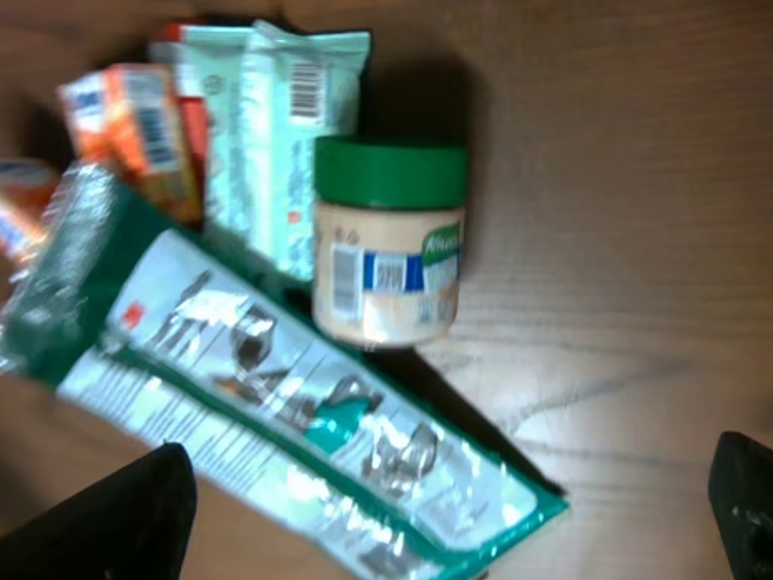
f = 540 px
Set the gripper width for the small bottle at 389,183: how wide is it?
I'd say 6.0 cm.
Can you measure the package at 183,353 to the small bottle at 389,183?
Looks like 14.3 cm.
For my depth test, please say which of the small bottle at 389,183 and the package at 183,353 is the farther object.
The package is the farther one.
